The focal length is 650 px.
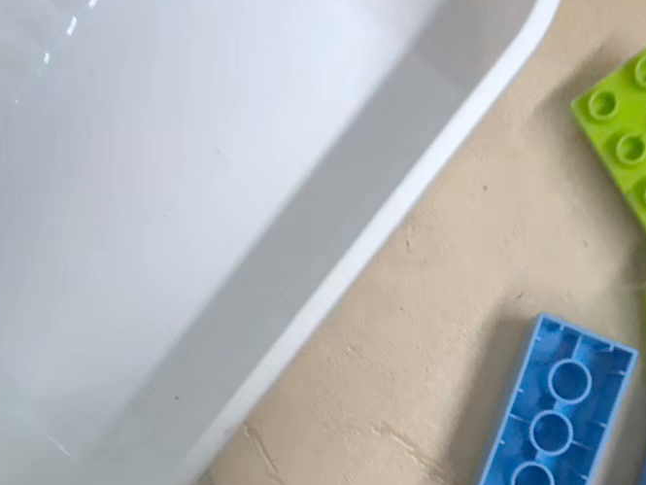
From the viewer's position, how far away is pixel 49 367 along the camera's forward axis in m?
0.243

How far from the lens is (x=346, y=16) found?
247 mm

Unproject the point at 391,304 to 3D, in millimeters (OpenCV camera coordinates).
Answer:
(25, 21, 229)

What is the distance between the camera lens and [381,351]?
0.745 feet

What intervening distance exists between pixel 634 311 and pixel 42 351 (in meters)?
0.211

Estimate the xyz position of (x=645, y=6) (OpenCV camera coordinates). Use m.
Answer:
(0.114, -0.077, 0.232)

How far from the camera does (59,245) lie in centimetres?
25.0

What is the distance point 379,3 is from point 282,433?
0.488 feet

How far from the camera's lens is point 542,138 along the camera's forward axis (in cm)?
23.0

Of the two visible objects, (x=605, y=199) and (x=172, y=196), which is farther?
(x=172, y=196)

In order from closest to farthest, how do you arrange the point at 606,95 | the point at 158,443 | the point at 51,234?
1. the point at 606,95
2. the point at 158,443
3. the point at 51,234

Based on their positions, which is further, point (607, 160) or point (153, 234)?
point (153, 234)

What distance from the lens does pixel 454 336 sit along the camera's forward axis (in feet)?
0.733

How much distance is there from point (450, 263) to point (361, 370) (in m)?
0.047

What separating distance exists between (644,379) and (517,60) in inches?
4.44

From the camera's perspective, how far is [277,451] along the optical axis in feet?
0.744

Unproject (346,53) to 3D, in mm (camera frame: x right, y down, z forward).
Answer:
(9, -62, 245)

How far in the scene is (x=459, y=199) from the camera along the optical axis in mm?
231

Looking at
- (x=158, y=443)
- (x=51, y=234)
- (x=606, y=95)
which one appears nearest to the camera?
(x=606, y=95)

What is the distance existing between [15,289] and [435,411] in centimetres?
15.9

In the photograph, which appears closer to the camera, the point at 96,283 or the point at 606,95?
the point at 606,95

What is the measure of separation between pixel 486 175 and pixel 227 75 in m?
0.100

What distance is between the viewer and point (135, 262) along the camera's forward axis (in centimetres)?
24.4
